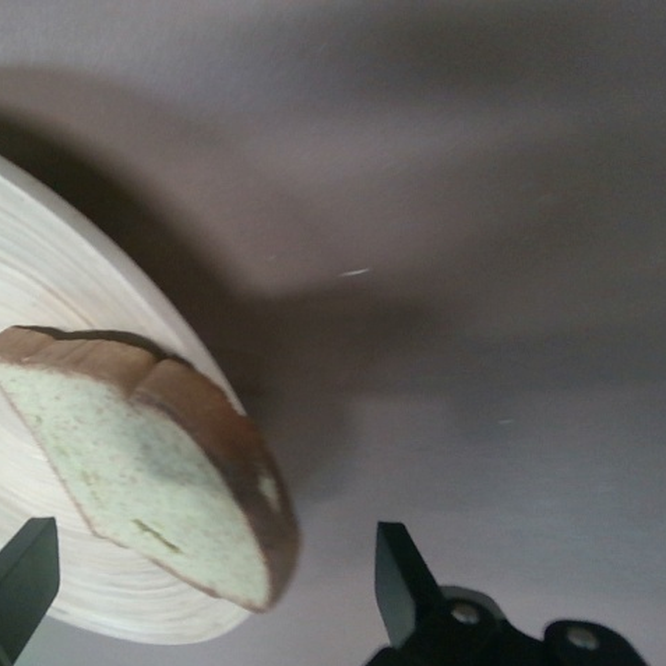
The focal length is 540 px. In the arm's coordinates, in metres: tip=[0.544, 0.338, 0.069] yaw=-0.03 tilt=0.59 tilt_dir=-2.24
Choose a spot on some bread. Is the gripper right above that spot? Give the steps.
Bread: at (168, 474)
Spot straight below the gripper: (239, 501)
Gap right in the image ≈ -0.029 m
Gap up in the image ≈ -0.003 m
Image right, in the arm's axes = (cos(yaw), sin(yaw)) = (cos(-0.03), sin(-0.03)) = (1.000, -0.030)
Image up, in the arm's axes = (-sin(yaw), cos(yaw)) = (0.030, 1.000)
Move = gap right × image right + gap up × image up = -0.029 × (1.000, -0.030) + (-0.003) × (0.030, 1.000) = (-0.029, -0.002) m
Target = tip + move = (0.544, 0.338) + (-0.029, -0.002) = (0.515, 0.336) m
Length of the move = √((-0.029)² + (-0.002)²) = 0.029 m
Lined up (within 0.02 m)? 0.029 ≥ 0.02, so no
